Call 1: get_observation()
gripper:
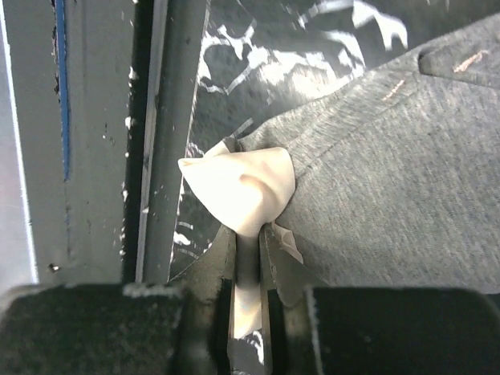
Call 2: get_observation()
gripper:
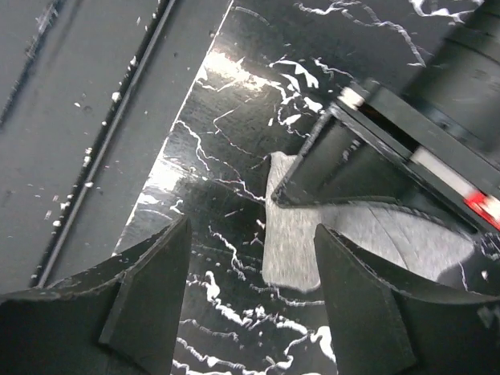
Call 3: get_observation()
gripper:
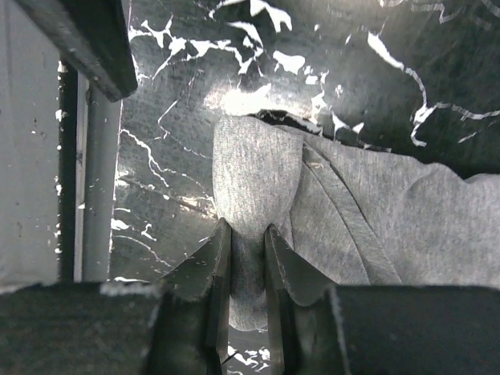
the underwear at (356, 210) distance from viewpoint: 134 millimetres
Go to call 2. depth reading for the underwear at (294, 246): 241 millimetres
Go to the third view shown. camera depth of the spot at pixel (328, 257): 146 millimetres
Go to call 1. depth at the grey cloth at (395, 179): 109 millimetres
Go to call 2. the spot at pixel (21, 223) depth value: 219 millimetres
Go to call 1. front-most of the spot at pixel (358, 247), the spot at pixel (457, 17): the spot at pixel (457, 17)
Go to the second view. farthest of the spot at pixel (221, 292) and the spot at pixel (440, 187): the spot at pixel (221, 292)
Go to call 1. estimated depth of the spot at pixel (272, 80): 132 millimetres
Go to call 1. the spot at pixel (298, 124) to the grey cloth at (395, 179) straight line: 42 millimetres
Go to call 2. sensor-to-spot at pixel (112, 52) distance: 220 millimetres
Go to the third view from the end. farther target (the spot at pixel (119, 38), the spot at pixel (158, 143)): the spot at pixel (158, 143)
